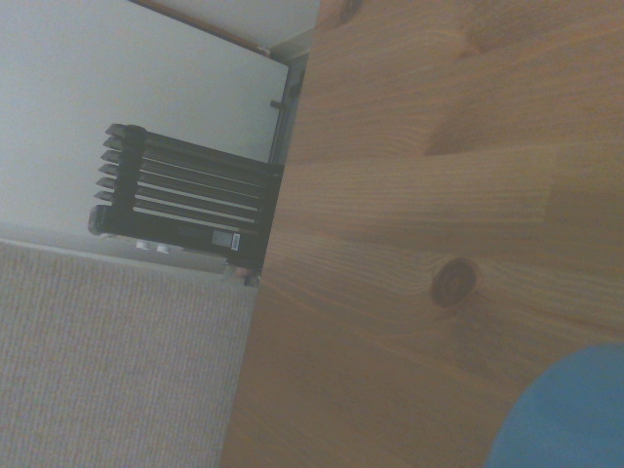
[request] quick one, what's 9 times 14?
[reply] 126
[request] Of the two, the point at <422, 445> and the point at <456, 22>, which one is farther back?
[reply] The point at <456, 22>
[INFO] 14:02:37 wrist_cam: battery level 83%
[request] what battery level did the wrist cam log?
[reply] 83%
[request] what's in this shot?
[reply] A brown wooden surface with a rounded blue object at the lower right corner, and a dark finned radiator, pale wall and ribbed carpet beyond it.
[request] Would you say the point at <379, 391> lies more than 40 cm from where the camera is?
[reply] No
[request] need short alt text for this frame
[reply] Tilted view over a knotty wooden surface toward a dark radiator near a pale wall.
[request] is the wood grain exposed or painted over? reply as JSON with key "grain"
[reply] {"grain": "exposed"}
[request] In this image, is the point at <75, 448> over 80 cm away from the camera?
[reply] No
[request] Compared with the dark radiator at <180, 200>, is the point at <403, 327> farther from the camera?
[reply] No
